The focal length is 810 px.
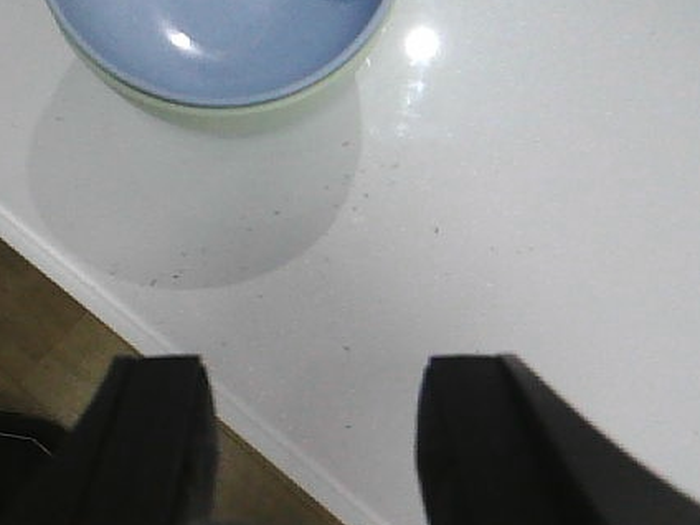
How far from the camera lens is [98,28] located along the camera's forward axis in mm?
309

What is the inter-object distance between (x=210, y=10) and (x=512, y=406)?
284mm

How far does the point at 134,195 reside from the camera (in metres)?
0.333

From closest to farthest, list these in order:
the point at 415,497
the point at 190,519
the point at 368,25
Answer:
1. the point at 190,519
2. the point at 368,25
3. the point at 415,497

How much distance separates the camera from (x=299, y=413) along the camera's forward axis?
0.312m

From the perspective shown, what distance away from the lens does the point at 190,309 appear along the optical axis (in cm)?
32.1

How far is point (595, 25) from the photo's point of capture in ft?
1.221

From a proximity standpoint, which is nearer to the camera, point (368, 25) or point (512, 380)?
point (512, 380)

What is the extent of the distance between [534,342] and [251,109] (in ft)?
0.468

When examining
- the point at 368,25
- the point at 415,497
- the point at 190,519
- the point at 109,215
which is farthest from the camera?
the point at 109,215

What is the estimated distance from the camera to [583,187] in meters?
0.348

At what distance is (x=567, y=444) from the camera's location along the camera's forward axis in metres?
0.089

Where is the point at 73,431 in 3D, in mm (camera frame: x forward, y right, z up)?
(91, -31, -19)

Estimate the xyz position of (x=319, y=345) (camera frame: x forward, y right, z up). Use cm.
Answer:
(32.0, -1.2, -3.2)

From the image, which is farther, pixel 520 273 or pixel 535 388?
pixel 520 273

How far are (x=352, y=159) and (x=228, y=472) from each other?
74.9 cm

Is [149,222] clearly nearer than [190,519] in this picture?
No

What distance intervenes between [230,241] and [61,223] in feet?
0.228

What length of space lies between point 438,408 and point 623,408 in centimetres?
24.2

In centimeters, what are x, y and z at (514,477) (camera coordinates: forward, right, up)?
(8.9, 1.7, -2.2)

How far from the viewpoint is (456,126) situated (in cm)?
35.2

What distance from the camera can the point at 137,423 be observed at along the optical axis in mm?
92

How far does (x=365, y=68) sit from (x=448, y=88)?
37 mm
